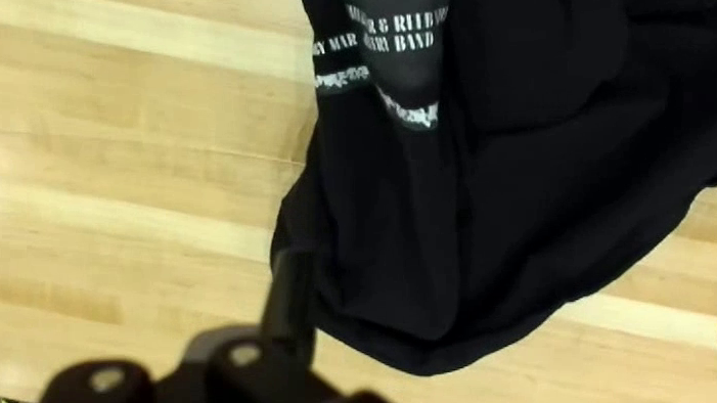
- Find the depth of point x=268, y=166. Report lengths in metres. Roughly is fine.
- 0.46 metres
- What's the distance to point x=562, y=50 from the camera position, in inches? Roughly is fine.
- 13 inches
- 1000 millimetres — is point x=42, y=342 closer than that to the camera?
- Yes
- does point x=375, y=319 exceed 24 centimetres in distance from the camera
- Yes
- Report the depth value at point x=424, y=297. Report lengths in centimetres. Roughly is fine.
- 39 centimetres
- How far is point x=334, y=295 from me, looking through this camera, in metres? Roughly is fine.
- 0.41 metres
